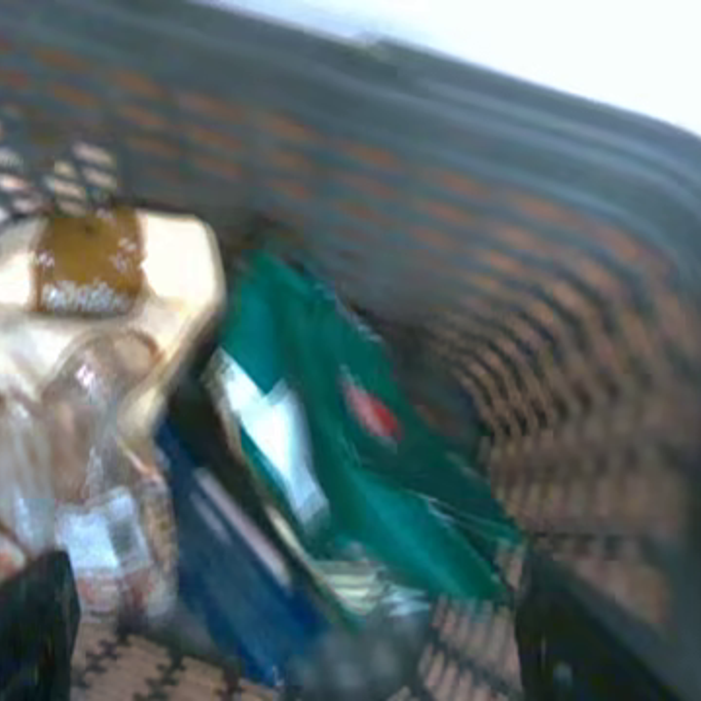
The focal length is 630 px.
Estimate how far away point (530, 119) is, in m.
0.219
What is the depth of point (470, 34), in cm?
46.3
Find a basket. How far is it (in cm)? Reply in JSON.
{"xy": [583, 275], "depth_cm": 27.5}
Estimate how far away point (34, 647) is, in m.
0.079
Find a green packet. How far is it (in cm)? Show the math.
Location: (378, 497)
Opposite edges: (230, 302), (448, 594)
Size in pixels = √((448 − 230)² + (594 − 302)²) = 364 px
True size ≈ 17.2 cm
Depth = focal length × true size / size in pixels = 630 × 17.2 / 364 = 29.8 cm
